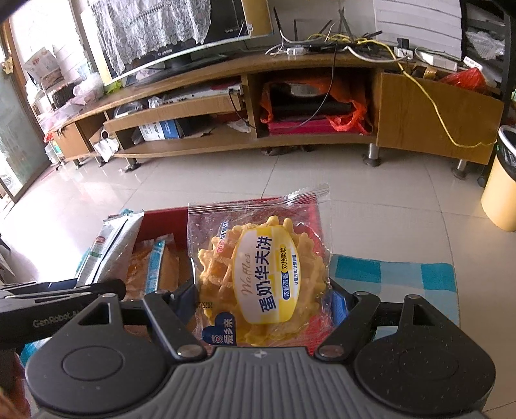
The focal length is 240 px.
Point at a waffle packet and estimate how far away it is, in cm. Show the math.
Position in the image: (260, 256)
Edges: (195, 272), (327, 268)
Apparent size = √((327 − 195)² + (272 − 268)²) = 132 px
True size ≈ 7.2 cm
Depth = focal length × true size / apparent size = 240 × 7.2 / 132 = 13.1 cm
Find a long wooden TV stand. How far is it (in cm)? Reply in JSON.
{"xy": [403, 118], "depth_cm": 54.7}
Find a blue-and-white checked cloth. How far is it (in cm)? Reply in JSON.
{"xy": [387, 279], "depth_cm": 24.3}
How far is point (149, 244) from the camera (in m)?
0.30
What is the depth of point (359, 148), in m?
0.86
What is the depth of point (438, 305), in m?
0.20
